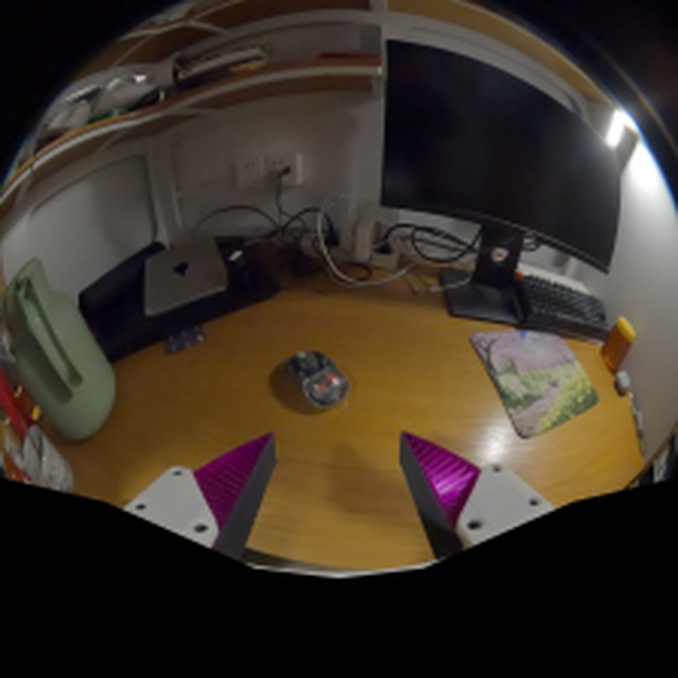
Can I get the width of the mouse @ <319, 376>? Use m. 0.050 metres
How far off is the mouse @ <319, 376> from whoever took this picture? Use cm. 32.3 centimetres
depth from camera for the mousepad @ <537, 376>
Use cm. 35.4 centimetres
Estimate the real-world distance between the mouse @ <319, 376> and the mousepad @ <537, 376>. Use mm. 364 millimetres
